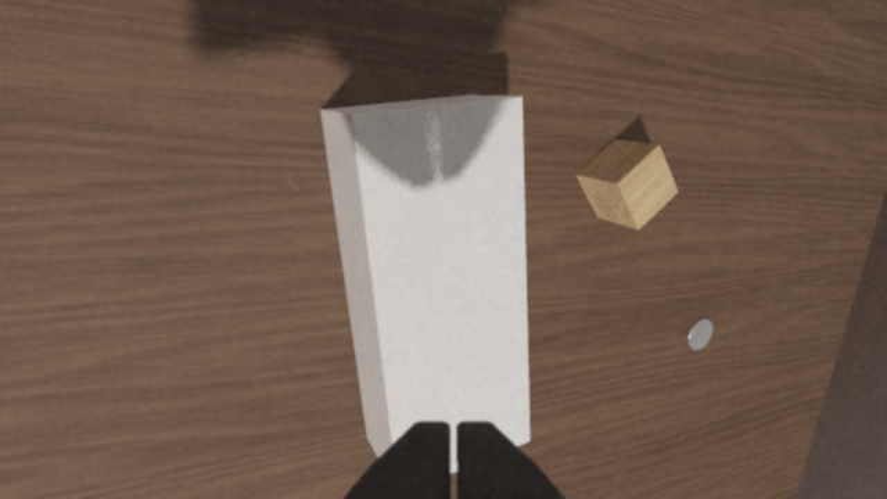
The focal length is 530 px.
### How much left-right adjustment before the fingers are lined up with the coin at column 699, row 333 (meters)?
0.141 m to the right to line up with the coin at column 699, row 333.

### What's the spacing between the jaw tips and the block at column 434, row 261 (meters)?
Around 0.085 m, I'd say.

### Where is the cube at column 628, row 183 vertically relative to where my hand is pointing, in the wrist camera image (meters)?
A correction of 0.031 m up.

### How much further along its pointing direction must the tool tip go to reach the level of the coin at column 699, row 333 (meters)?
0.204 m.

